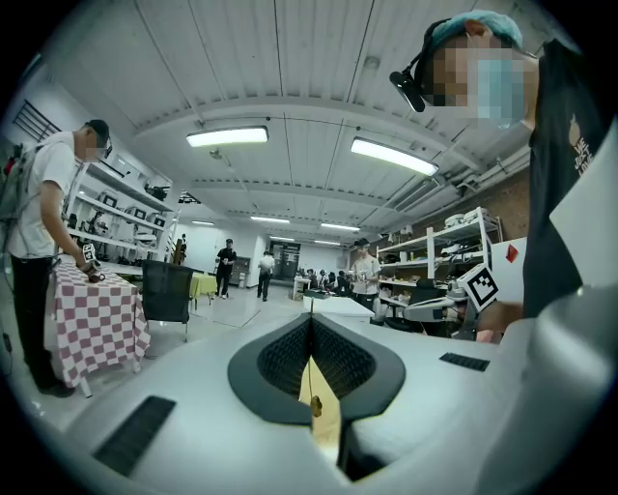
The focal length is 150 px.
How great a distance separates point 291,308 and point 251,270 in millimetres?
2885

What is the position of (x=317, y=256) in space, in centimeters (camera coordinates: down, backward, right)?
(44.0, -558.0, 26.1)

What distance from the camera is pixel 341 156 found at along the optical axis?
227.4 centimetres

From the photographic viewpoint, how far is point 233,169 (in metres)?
2.38

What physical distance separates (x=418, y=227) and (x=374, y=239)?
6.750ft

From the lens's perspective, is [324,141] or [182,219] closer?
[324,141]

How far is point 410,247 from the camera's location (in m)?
3.21

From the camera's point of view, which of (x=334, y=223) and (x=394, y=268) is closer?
(x=394, y=268)

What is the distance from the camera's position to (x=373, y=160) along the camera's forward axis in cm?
222.6

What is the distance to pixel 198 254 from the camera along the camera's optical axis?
17.025ft

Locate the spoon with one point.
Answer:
(316, 407)

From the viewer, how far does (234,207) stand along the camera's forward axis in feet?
16.21

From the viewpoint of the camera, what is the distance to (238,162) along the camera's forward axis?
8.517 feet

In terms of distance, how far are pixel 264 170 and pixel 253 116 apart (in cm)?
132.1

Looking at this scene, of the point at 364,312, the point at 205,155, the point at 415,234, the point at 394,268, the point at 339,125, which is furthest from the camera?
the point at 394,268

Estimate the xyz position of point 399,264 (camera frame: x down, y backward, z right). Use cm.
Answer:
(46.7, -322.0, 215.9)

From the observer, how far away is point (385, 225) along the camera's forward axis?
503.2cm

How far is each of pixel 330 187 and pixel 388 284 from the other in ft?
10.80
